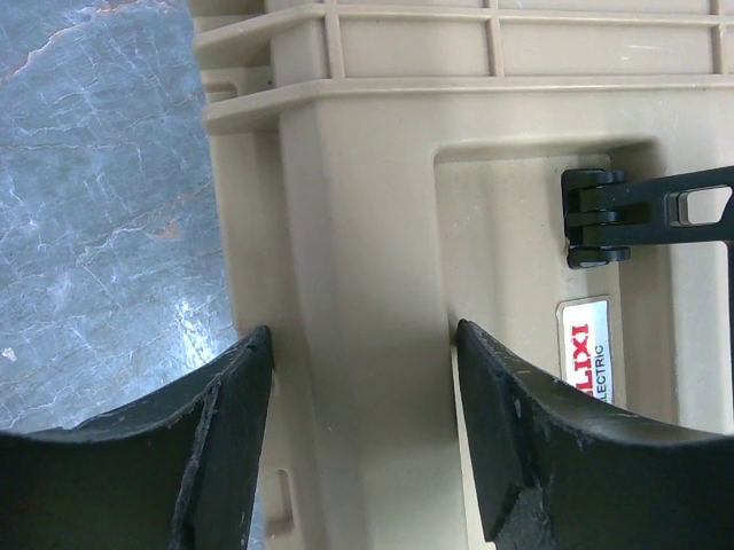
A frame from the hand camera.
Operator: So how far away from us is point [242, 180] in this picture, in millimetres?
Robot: around 147 millimetres
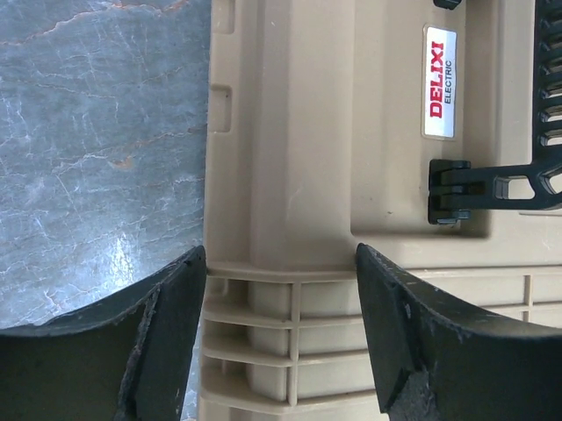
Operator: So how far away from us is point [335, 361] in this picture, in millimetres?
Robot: around 149 millimetres
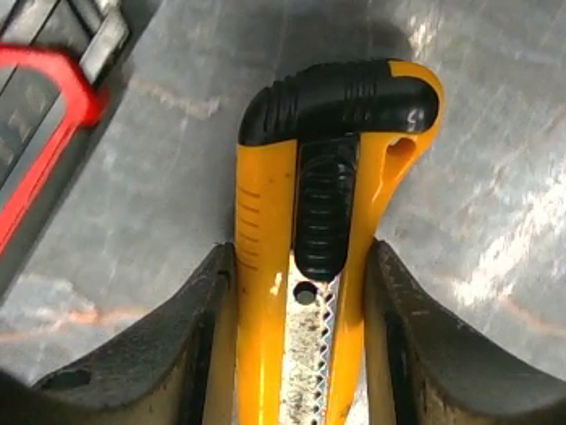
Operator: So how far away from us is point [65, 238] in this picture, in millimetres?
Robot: around 154 millimetres
